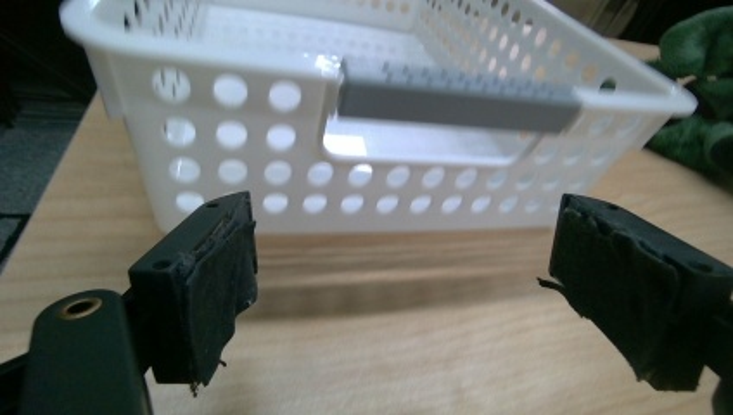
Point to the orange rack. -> I can't tell, because I don't see any orange rack.
Depth reading at the spot at (355, 178)? Roughly is fine. -> ~14 centimetres
depth from camera for the spot at (431, 234)
Roughly is fine. -> ~18 centimetres
How far is the white perforated basket located at (261, 165) from me, looking through this camera? Roughly is fine. -> ~13 centimetres
